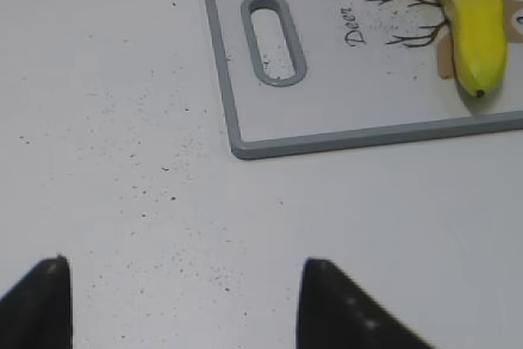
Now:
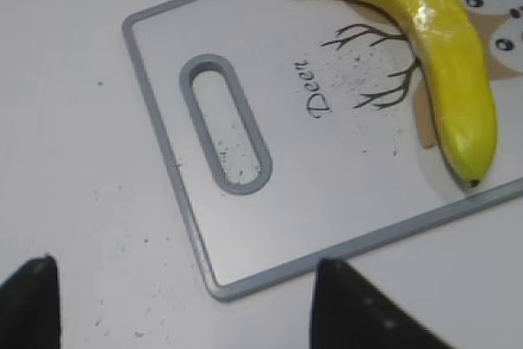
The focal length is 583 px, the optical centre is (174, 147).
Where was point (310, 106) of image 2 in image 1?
[348, 38]
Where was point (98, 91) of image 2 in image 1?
[171, 6]
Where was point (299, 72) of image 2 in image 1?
[343, 14]
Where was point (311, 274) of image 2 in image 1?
[324, 153]
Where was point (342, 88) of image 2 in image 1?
[378, 30]
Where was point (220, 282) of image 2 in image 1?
[244, 140]
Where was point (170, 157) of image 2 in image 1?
[221, 55]
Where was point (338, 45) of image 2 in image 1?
[380, 2]
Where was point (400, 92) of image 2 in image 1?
[428, 39]
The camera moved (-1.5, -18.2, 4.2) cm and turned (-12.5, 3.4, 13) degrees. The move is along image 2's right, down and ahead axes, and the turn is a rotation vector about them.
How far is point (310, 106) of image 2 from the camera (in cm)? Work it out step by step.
In image 1: (348, 38)
Lens distortion: small
With the camera's turn undone = (348, 38) rotated by (12.5, -3.4, -13) degrees = (277, -134)
Disparity in y = -134 - 106 = -240 px
Pixels from centre = -134 - 147 = -281 px
Depth = (focal length × move down - pixels from centre × move ahead) / disparity = (583 × (-18.2) - (-281) × 4.2) / (-240) = (-10610.6 - (-1180.2)) / (-240) = -9430.4 / (-240) = 39.3 cm
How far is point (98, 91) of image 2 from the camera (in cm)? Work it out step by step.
In image 1: (171, 6)
Lens distortion: small
With the camera's turn undone = (171, 6) rotated by (12.5, -3.4, -13) degrees = (85, -129)
Disparity in y = -129 - 91 = -220 px
Pixels from centre = -129 - 147 = -276 px
Depth = (focal length × move down - pixels from centre × move ahead) / disparity = (583 × (-18.2) - (-276) × 4.2) / (-220) = (-10610.6 - (-1159.2)) / (-220) = -9451.4 / (-220) = 43.0 cm
